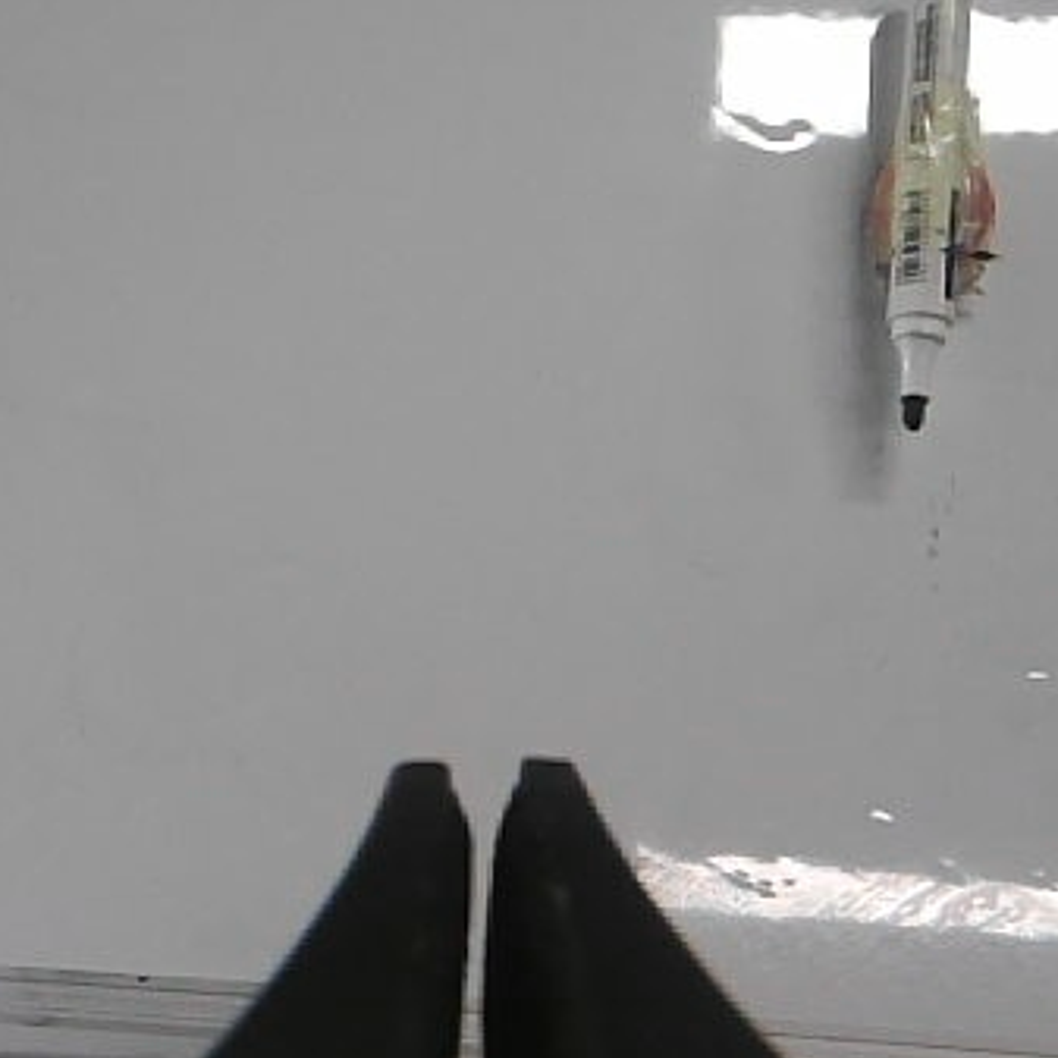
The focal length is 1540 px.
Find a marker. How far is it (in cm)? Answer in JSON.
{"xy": [937, 205], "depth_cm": 35.9}
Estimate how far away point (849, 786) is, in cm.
34.1
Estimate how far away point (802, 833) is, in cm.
33.8
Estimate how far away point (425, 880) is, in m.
0.09
